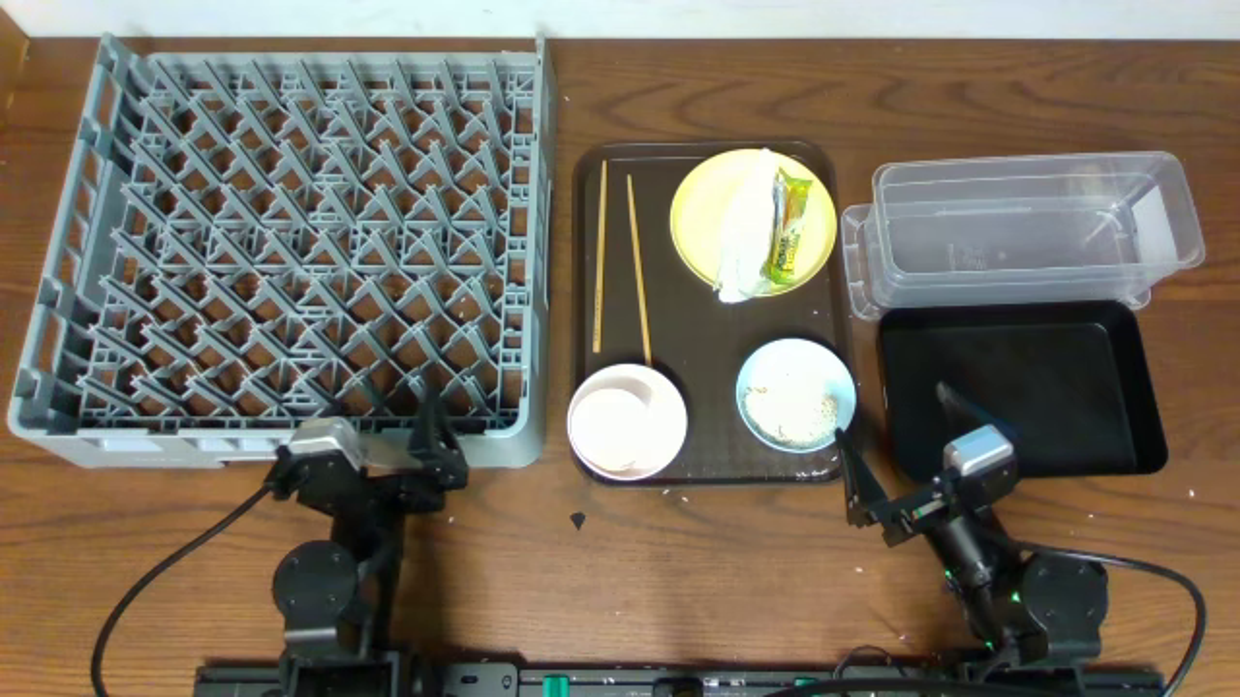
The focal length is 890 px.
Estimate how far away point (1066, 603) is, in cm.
58.3
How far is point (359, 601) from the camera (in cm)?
60.1
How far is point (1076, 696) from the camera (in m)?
0.627
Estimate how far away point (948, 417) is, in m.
0.754
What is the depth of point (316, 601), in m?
0.582
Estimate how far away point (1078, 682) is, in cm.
63.7
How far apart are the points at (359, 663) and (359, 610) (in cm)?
6.6
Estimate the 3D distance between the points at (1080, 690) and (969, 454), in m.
0.197
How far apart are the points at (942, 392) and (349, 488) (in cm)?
49.0
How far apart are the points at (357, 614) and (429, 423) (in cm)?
15.7
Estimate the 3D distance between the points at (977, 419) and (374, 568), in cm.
49.0
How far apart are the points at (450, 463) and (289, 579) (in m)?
0.156
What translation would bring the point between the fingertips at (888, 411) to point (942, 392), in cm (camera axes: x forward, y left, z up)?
0.0, -4.6, 1.6
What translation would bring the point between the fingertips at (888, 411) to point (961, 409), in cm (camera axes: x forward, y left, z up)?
-1.9, -5.5, 0.3
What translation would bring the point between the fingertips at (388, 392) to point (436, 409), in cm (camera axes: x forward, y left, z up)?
-3.2, -4.8, -1.3
